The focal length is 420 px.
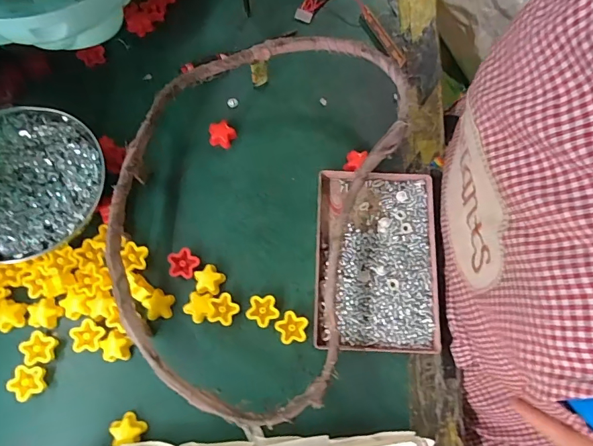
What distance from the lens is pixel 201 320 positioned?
0.364 meters

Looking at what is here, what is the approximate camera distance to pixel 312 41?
387 mm

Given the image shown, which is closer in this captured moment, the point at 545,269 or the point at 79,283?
the point at 545,269

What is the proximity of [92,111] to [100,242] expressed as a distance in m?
0.139

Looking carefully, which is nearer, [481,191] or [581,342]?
[581,342]

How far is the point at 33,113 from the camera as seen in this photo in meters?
0.361

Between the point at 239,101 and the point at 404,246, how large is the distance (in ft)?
0.713

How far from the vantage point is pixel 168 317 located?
0.367 m

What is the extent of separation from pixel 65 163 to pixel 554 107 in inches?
14.02

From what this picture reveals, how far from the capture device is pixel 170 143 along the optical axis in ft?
1.337

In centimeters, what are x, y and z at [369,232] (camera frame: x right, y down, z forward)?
(6.8, 0.8, 39.0)

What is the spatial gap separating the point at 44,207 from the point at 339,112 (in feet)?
0.927

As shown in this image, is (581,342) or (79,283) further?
(79,283)

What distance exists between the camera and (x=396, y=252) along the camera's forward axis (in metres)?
0.380

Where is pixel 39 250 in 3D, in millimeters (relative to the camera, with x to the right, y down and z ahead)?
(-203, 22, 331)

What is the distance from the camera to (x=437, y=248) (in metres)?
0.379

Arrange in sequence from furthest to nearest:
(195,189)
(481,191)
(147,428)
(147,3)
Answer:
(147,3), (195,189), (147,428), (481,191)

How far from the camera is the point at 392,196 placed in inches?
15.63

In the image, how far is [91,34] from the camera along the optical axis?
317 mm

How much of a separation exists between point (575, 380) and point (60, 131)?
40.1cm

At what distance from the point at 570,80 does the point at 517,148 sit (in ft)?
0.133

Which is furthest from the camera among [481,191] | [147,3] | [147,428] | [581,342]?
[147,3]

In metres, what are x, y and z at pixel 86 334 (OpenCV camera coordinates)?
(-0.175, 0.093, 0.350)
